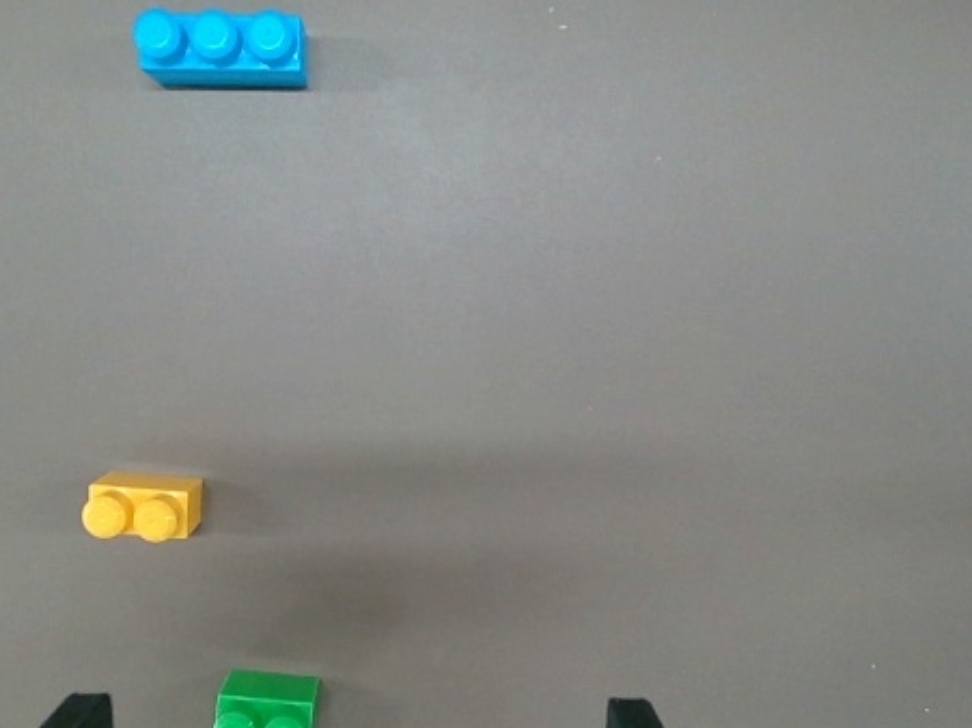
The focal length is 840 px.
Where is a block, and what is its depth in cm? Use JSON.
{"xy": [186, 48], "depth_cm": 47.5}
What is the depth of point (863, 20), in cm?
52.2
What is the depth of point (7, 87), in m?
0.52
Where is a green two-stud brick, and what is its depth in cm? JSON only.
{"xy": [264, 705], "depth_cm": 54.3}
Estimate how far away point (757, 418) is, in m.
0.56
